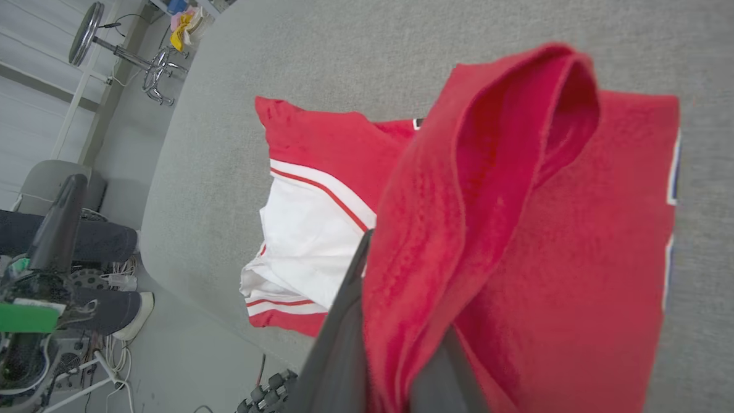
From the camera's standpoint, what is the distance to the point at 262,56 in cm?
37.9

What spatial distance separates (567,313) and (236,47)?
0.504m

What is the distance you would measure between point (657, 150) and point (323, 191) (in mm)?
191

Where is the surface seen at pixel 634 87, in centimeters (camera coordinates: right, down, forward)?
(13.7, -6.1, 14.7)

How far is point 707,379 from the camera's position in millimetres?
113

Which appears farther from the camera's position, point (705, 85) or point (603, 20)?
point (603, 20)

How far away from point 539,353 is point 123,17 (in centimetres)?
318.7

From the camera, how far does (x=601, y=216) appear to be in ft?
0.431

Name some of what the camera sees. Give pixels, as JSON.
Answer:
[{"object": "cloth", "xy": [537, 236]}]

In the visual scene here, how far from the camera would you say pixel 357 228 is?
20.5 cm

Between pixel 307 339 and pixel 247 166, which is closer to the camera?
pixel 307 339

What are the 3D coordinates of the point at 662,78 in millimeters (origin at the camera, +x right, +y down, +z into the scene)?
(147, -64, 141)

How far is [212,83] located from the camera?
45.4cm

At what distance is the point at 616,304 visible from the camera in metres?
0.124

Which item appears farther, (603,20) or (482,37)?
(482,37)

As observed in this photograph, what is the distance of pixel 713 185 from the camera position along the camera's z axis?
12.2 centimetres

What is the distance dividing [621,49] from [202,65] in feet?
1.838

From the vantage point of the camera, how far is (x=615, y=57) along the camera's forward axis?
0.508 ft
